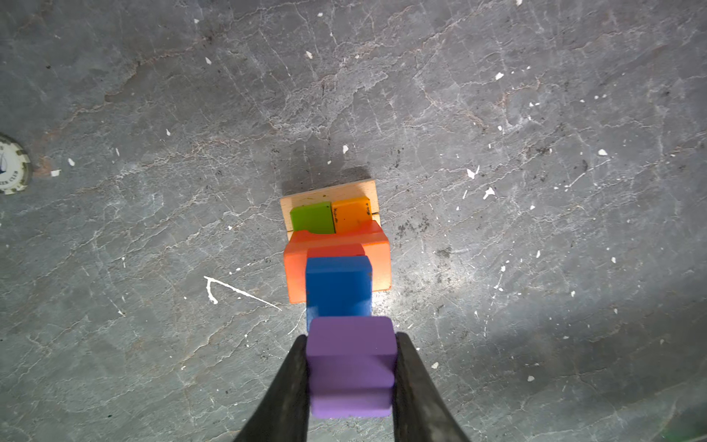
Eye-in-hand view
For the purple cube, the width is 3 cm.
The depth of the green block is 18 cm.
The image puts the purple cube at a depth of 8 cm.
